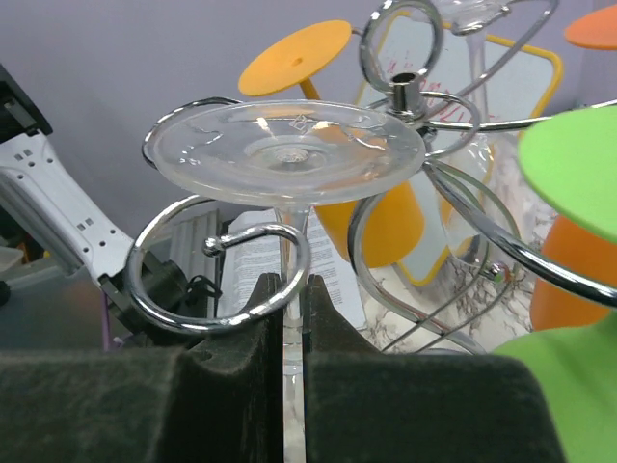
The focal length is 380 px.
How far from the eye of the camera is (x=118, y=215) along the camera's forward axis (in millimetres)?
721

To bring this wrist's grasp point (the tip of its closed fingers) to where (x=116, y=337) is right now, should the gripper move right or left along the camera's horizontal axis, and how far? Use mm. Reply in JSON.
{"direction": "left", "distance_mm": 234}

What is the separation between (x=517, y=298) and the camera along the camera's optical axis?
44.2cm

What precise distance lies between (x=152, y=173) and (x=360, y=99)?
1.284 ft

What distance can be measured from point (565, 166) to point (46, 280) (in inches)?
34.33

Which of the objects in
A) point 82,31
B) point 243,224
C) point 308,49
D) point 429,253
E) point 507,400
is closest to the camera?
point 507,400

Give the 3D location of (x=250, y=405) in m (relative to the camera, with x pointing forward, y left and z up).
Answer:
(0.063, 0.010, -0.028)

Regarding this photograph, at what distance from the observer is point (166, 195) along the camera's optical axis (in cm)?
71.2

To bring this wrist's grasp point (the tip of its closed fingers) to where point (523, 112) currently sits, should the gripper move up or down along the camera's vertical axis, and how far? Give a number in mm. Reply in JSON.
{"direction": "up", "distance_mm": 136}

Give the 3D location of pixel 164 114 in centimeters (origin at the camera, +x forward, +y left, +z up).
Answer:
(62.1, 24.3, 19.8)

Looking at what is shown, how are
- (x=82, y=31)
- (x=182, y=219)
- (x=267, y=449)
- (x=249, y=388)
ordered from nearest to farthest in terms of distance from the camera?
(x=249, y=388), (x=267, y=449), (x=82, y=31), (x=182, y=219)

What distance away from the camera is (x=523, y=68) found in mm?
364

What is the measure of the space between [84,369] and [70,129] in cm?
71.1

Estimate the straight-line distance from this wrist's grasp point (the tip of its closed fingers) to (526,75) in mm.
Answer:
346

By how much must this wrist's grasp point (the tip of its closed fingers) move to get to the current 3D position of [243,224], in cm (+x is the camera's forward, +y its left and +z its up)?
(53.7, 11.7, 3.8)

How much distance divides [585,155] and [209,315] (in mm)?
524

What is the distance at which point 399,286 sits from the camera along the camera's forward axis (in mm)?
500

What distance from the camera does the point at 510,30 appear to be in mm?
639

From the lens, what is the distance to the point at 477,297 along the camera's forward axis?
457 mm

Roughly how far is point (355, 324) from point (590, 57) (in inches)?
26.07

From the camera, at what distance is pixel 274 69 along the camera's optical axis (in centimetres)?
22.8

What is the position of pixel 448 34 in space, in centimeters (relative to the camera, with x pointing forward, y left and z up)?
(46.9, -17.2, 25.1)

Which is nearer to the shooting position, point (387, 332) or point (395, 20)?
point (387, 332)

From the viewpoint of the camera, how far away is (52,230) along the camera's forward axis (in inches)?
27.02

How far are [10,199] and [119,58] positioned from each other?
30.7cm

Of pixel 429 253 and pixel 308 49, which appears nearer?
pixel 308 49

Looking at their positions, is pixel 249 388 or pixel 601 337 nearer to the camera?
pixel 249 388
